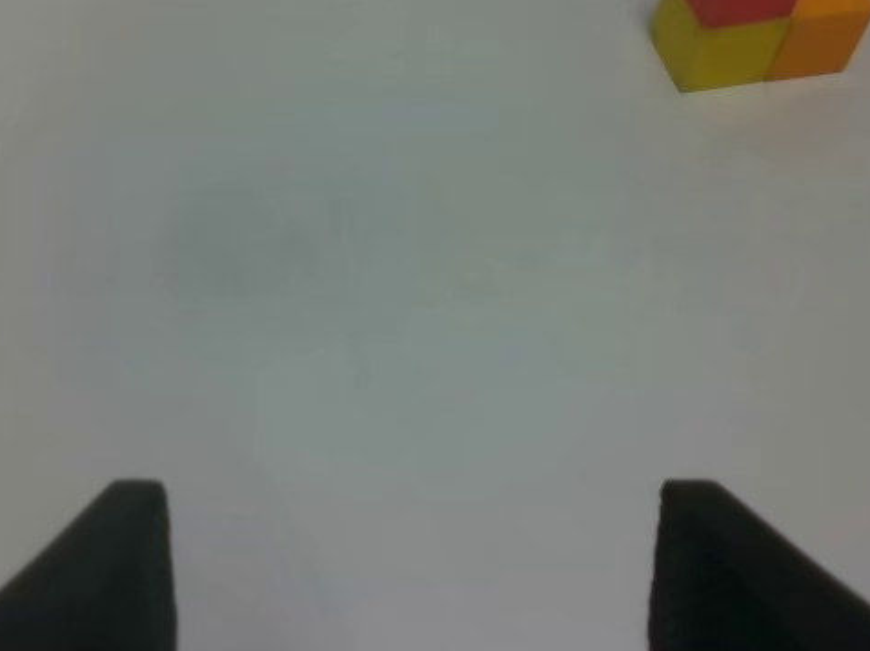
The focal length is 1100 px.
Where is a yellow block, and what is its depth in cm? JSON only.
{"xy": [736, 53], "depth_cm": 46.0}
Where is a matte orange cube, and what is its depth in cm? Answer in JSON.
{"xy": [832, 11], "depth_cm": 45.2}
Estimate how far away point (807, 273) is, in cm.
41.7
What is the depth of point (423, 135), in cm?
45.3
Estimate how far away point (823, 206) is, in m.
0.437
